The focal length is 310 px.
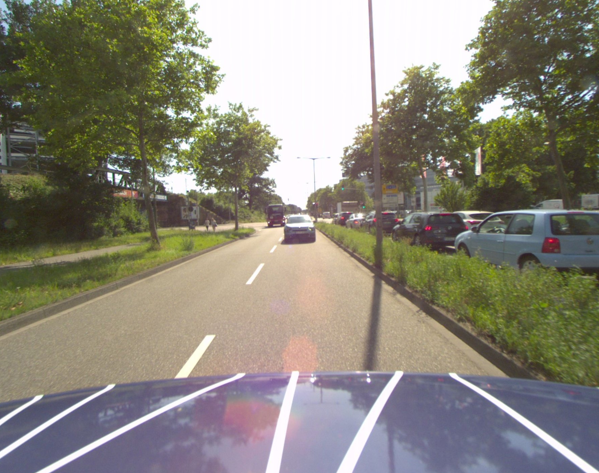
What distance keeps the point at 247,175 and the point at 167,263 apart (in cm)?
2398

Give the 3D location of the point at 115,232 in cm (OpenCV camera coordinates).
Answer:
(-1623, -41, 2675)

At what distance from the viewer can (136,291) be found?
7.35m

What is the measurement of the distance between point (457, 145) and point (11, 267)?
32.4 m

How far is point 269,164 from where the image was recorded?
104 feet

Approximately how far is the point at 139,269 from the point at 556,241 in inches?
419

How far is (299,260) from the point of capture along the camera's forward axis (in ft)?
36.3

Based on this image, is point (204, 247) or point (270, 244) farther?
point (270, 244)

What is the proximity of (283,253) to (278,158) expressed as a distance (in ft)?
66.6

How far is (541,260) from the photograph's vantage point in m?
5.59

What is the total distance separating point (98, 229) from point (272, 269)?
22.0 metres

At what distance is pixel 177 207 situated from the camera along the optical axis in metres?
60.1

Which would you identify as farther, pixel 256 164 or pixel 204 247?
pixel 256 164

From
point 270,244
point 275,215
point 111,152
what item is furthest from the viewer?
point 275,215

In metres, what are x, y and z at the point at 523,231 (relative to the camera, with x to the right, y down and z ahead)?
(4.64, -0.12, 6.42)

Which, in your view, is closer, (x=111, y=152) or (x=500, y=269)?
(x=500, y=269)

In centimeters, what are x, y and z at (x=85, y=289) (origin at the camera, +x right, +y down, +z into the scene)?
(-464, 115, 667)

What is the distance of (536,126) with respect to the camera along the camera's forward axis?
44.9ft

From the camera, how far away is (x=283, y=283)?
757 centimetres

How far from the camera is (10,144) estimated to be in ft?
230

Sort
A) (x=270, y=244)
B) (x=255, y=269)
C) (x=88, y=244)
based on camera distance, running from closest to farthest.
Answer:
(x=255, y=269) → (x=270, y=244) → (x=88, y=244)

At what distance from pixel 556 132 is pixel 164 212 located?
5890 centimetres

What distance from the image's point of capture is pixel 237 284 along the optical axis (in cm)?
767
